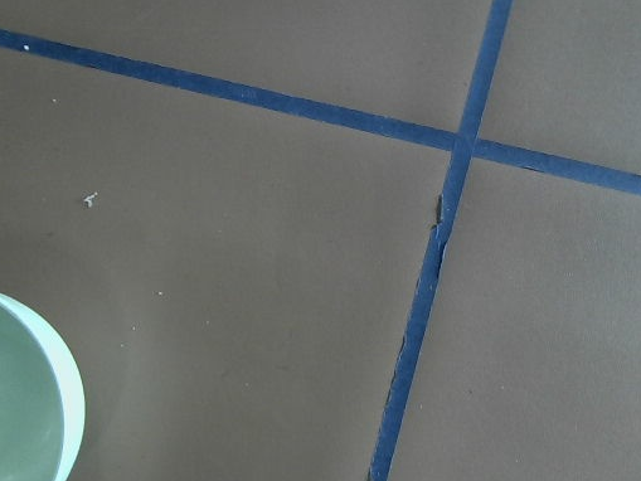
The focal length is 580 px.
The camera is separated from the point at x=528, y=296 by 299mm.
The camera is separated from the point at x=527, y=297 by 299mm.
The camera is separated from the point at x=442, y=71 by 310mm.
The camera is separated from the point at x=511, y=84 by 306mm.
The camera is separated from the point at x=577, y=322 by 296mm.
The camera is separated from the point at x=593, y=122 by 300mm.
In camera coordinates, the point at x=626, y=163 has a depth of 298mm.
